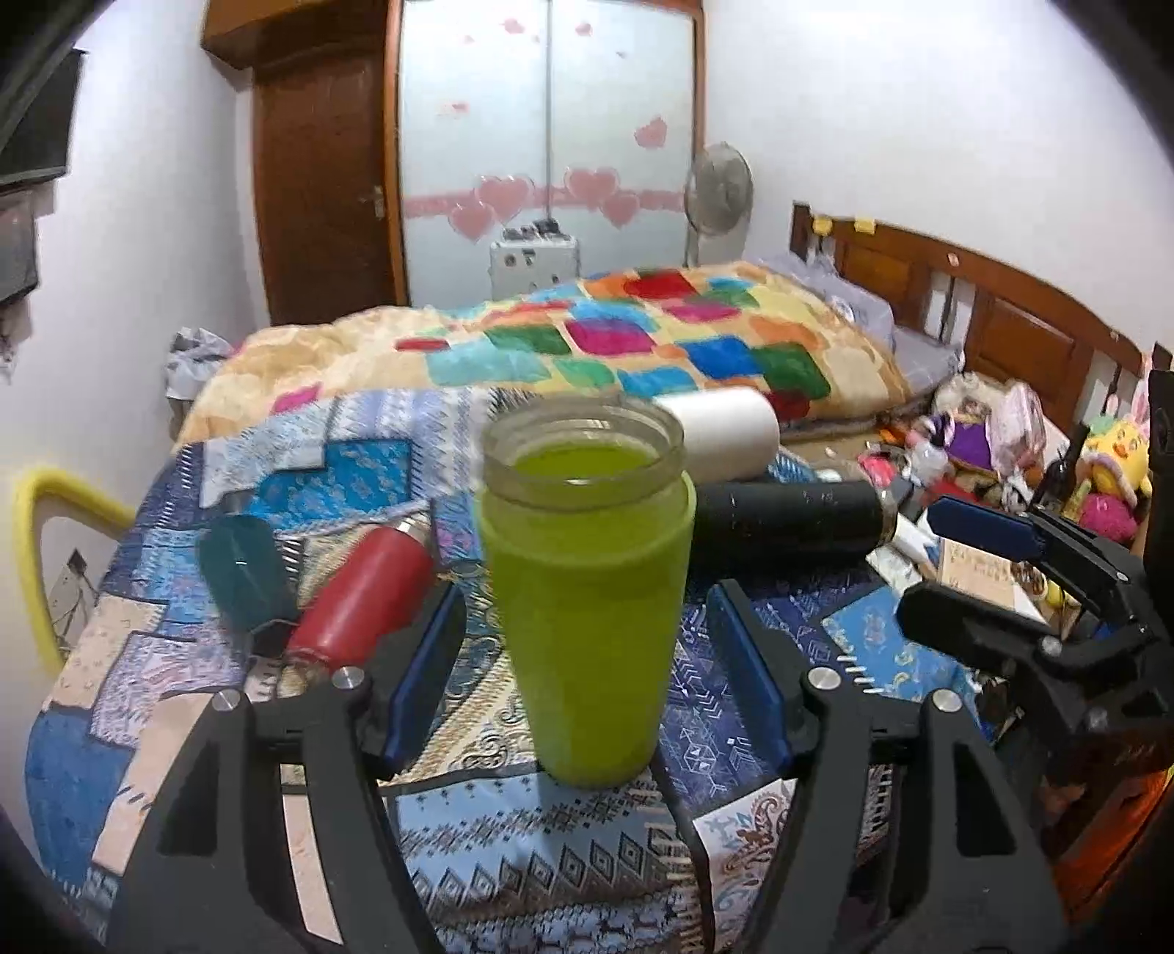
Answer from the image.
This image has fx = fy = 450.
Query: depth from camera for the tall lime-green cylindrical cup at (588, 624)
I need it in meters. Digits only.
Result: 0.114
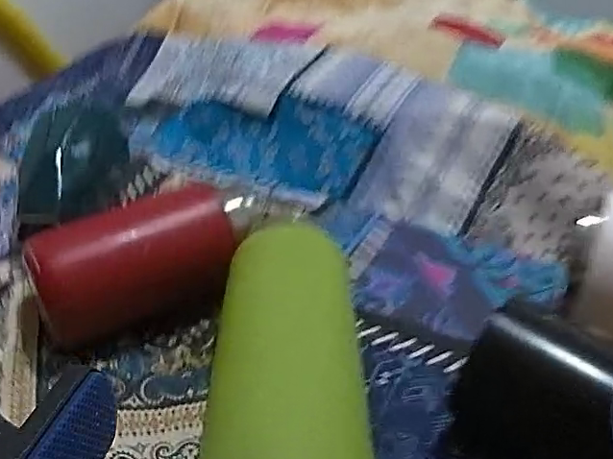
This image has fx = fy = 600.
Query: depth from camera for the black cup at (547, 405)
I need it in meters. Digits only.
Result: 0.211
